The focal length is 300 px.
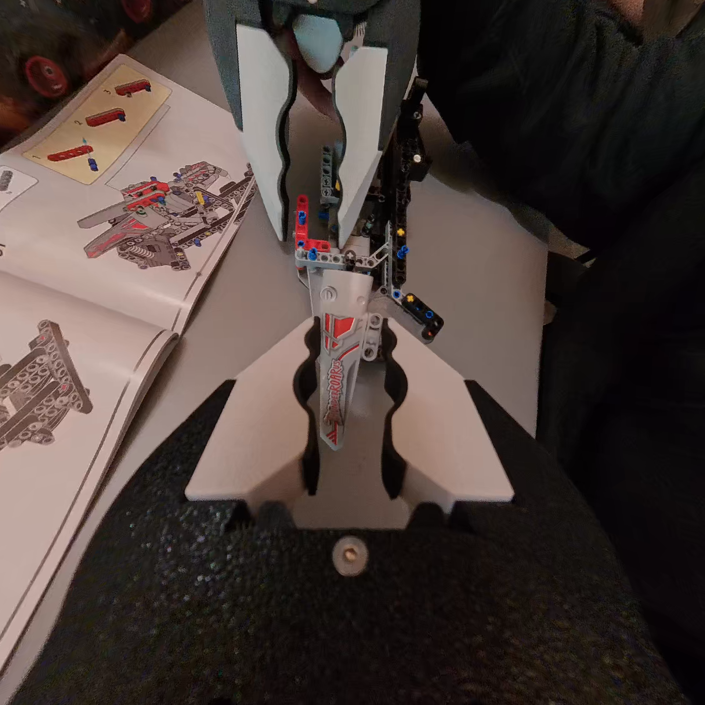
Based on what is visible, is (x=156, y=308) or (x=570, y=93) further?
(x=570, y=93)

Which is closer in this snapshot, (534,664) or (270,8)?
(534,664)

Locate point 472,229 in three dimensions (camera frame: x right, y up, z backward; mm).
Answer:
(128, 132, -316)

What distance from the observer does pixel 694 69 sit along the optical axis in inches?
8.92

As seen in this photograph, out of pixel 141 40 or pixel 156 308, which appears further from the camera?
pixel 141 40

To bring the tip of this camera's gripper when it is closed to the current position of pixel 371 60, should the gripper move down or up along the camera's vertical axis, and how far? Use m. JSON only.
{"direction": "up", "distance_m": 0.126}

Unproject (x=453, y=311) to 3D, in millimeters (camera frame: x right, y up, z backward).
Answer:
(93, 37, -273)

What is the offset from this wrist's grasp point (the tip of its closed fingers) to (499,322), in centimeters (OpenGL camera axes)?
(14.5, 1.5, -13.8)

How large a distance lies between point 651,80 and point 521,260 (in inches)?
6.14

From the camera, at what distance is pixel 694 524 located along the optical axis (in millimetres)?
177

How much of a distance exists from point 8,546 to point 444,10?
1.287 feet

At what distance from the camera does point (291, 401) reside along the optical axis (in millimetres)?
86

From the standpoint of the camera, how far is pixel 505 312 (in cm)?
29.8

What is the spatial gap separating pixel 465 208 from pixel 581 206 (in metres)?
0.11

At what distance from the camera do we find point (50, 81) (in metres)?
0.18

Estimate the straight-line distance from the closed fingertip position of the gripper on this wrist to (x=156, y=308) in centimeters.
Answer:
12.1

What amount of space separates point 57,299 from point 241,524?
6.73 inches

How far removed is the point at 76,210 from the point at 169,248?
0.05 m

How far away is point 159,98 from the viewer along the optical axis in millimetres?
225

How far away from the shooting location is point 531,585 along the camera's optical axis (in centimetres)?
4.7

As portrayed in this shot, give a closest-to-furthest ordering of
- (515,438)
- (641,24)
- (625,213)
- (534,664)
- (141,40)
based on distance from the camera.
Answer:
1. (534,664)
2. (515,438)
3. (141,40)
4. (625,213)
5. (641,24)

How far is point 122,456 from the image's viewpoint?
157 millimetres

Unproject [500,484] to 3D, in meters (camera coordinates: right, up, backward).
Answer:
(0.033, -0.029, -0.065)

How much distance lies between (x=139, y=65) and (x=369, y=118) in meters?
0.21

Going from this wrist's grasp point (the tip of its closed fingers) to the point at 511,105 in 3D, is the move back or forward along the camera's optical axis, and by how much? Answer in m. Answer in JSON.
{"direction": "forward", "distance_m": 0.095}

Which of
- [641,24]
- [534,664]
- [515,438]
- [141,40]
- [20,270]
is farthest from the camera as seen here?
[641,24]

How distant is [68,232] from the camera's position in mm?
169
